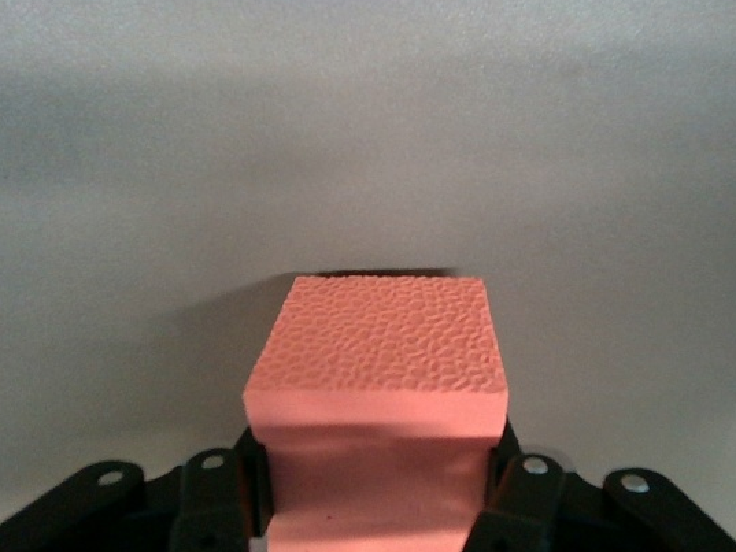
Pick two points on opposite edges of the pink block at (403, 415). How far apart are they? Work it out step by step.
Actual size ≈ 5.8 cm
Opposite edges: (247, 415), (505, 415)
Size in the image = 505 - 247 = 258 px
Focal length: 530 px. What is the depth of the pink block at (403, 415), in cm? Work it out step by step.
Distance from the camera = focal length * actual size / size in the image = 530 * 5.8 / 258 = 11.9 cm
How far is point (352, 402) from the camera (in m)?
0.117
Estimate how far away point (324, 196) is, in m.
0.166
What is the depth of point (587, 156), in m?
0.172
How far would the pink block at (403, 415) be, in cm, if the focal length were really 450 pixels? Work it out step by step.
Distance from the camera = focal length * actual size / size in the image = 450 * 5.8 / 258 = 10.1 cm
